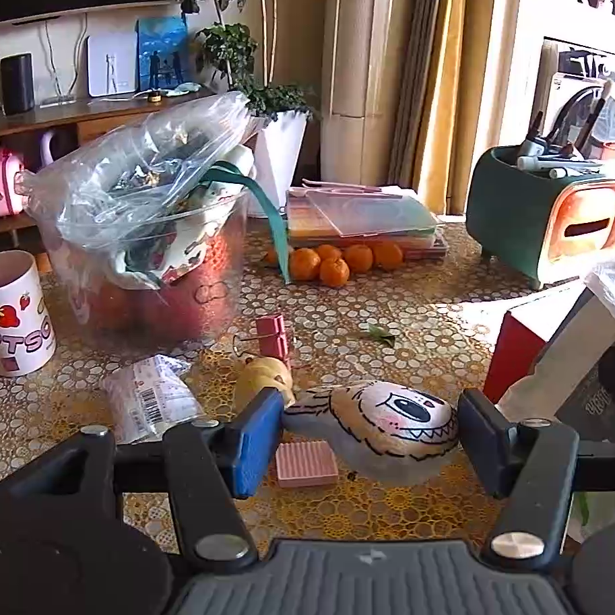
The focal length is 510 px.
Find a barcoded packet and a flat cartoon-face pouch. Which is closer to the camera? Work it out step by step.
Barcoded packet: pixel (151, 402), depth ≈ 33.2 cm
Flat cartoon-face pouch: pixel (390, 429), depth ≈ 12.6 cm
Depths: 12.6 < 33.2
Closer to the camera: flat cartoon-face pouch
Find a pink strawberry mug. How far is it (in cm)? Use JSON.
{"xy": [9, 321], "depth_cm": 36.1}
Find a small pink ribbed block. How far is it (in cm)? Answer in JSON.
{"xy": [307, 466], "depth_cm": 34.3}
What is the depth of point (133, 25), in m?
1.587
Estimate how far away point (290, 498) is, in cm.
32.5
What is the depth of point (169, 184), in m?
0.420
